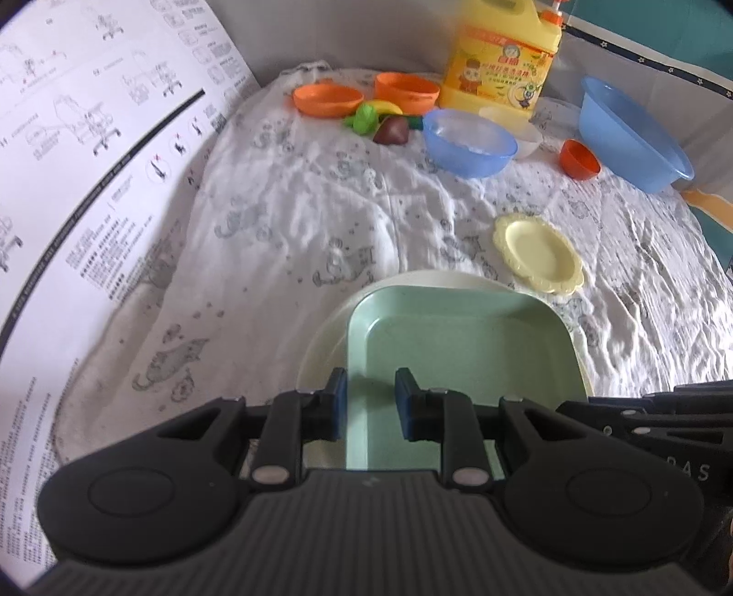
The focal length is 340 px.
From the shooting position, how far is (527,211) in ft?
1.07

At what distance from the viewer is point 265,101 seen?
0.41 metres

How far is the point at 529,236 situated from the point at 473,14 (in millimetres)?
320

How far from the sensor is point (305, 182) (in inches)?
12.19

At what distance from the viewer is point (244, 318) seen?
0.730ft

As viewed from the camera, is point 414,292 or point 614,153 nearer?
point 414,292

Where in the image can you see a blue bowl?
(469, 142)

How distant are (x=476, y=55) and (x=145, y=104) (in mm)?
429

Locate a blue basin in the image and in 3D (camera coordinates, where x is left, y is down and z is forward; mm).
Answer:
(637,138), at (-411, -240, 360)

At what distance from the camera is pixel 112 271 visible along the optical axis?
0.23 metres

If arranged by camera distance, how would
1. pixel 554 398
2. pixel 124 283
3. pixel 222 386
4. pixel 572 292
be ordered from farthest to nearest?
pixel 572 292
pixel 124 283
pixel 222 386
pixel 554 398

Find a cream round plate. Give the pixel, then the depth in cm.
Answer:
[320, 353], 18.6 cm

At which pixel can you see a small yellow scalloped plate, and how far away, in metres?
(538, 251), 0.291 metres

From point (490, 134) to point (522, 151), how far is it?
0.07 metres

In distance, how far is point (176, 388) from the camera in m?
0.19

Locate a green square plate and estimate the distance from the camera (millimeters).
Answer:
[458,348], 185 millimeters

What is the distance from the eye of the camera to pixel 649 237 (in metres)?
0.36

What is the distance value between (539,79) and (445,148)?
0.866ft

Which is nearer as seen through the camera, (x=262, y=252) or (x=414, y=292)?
(x=414, y=292)

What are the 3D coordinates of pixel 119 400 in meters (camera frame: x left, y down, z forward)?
(0.168, 0.071, 0.175)

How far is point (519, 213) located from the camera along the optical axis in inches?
12.31

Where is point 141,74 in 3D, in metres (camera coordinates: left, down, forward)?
(0.269, -0.258, 0.269)

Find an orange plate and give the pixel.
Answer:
(327, 98)
